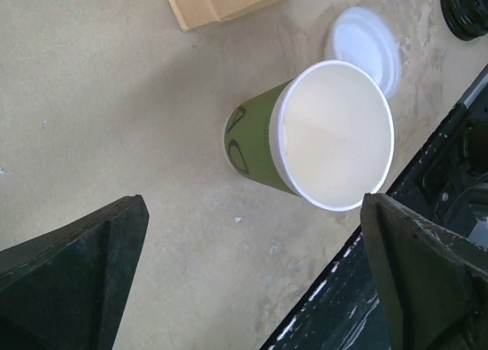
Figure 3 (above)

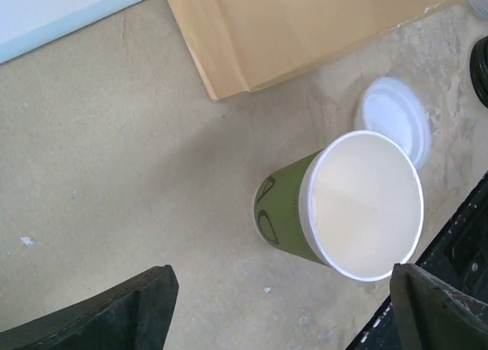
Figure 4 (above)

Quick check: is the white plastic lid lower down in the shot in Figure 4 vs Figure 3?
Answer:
Yes
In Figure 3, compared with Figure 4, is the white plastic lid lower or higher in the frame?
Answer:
Higher
